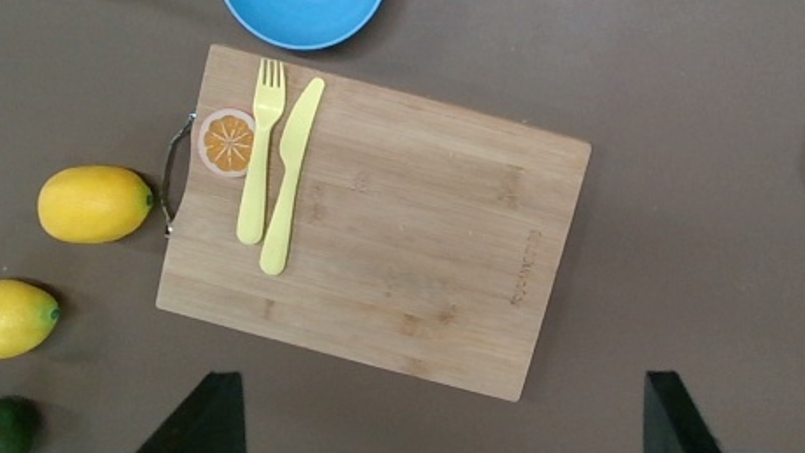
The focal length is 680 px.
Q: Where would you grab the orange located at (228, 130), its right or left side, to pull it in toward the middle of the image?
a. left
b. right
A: b
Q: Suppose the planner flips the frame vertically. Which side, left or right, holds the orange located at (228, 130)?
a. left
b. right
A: a
